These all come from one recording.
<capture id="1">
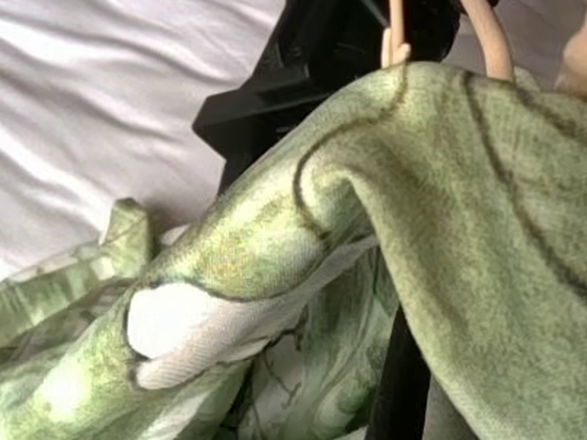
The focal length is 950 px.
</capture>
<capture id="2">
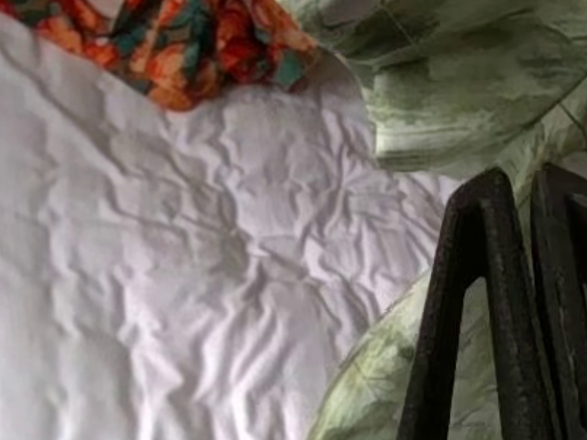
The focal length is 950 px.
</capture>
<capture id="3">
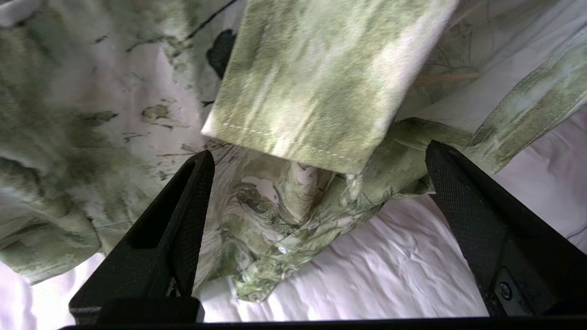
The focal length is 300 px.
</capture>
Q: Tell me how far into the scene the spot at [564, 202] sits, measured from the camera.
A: around 102.6 centimetres
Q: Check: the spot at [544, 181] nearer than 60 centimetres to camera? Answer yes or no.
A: no
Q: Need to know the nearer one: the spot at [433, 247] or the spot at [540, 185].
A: the spot at [433, 247]
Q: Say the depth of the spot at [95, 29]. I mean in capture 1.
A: around 58.0 centimetres
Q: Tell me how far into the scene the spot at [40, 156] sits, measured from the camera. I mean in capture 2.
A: around 98.2 centimetres
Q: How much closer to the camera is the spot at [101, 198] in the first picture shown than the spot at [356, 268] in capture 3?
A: 16.8 centimetres
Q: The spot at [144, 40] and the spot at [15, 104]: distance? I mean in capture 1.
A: around 9.1 centimetres
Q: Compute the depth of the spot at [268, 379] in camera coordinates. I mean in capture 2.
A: around 86.3 centimetres
